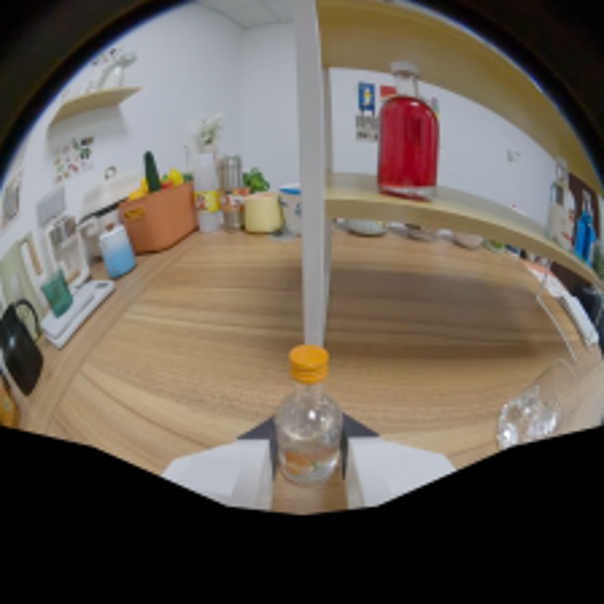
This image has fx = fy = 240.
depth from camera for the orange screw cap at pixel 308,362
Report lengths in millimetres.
90 mm

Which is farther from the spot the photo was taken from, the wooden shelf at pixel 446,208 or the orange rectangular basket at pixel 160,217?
the orange rectangular basket

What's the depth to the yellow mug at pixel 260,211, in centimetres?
50.5 cm

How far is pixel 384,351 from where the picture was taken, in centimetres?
23.5 cm

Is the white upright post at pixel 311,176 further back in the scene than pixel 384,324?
no

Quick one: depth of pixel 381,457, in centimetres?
7.5 cm

